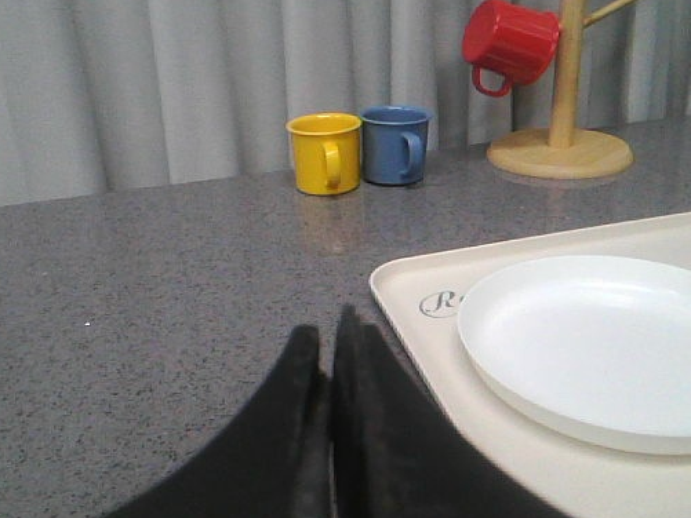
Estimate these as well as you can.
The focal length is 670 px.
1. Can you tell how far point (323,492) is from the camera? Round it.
3 in, roughly.
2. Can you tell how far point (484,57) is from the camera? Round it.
26 in, roughly.
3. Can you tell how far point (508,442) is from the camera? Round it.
14 in, roughly.
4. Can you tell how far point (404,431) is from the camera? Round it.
3 in, roughly.
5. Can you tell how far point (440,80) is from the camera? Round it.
31 in, roughly.
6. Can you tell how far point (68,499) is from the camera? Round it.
13 in, roughly.
